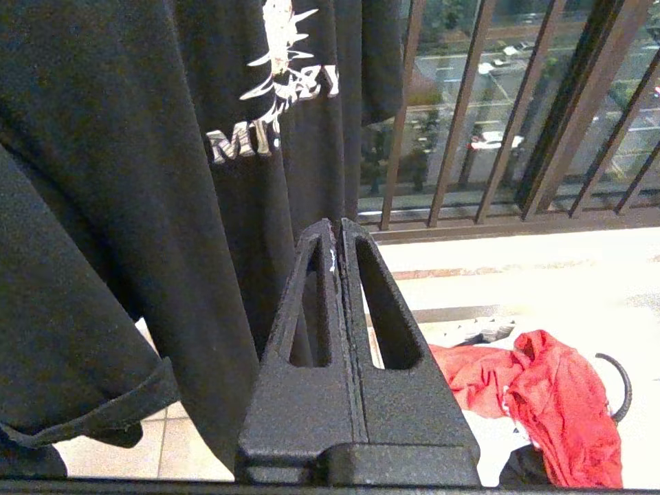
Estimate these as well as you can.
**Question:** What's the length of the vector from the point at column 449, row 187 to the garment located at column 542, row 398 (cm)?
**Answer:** 54.1 cm

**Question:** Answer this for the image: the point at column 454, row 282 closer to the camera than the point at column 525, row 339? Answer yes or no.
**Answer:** no

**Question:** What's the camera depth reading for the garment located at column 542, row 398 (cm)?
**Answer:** 82.0 cm

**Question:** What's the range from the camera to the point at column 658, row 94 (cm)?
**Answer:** 102.5 cm

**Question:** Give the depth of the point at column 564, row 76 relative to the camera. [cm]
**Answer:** 98.1 cm

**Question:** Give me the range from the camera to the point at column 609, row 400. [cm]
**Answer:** 85.6 cm

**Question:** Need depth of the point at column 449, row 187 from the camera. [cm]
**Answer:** 116.1 cm

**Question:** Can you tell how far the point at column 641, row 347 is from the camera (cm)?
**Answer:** 134.9 cm

